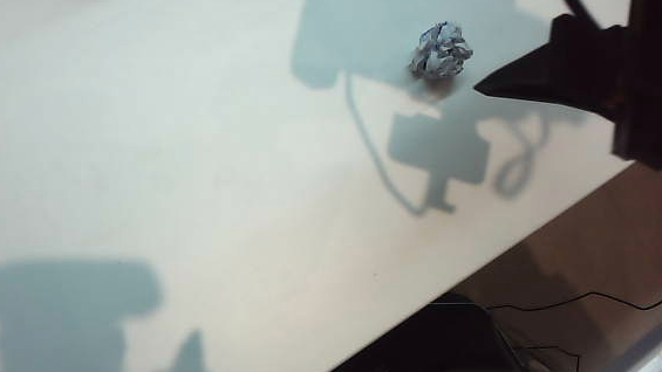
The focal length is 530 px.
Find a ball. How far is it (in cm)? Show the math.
Pixel: (442, 49)
Edges: (418, 44), (464, 61)
Apparent size = sqrt((464 - 418)**2 + (61 - 44)**2) = 49 px
Actual size ~ 3.0 cm
Distance = focal length * actual size / apparent size = 530 * 3.0 / 49 = 32.4 cm
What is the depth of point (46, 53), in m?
0.30
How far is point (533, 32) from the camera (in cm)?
36.4
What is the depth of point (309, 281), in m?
0.30
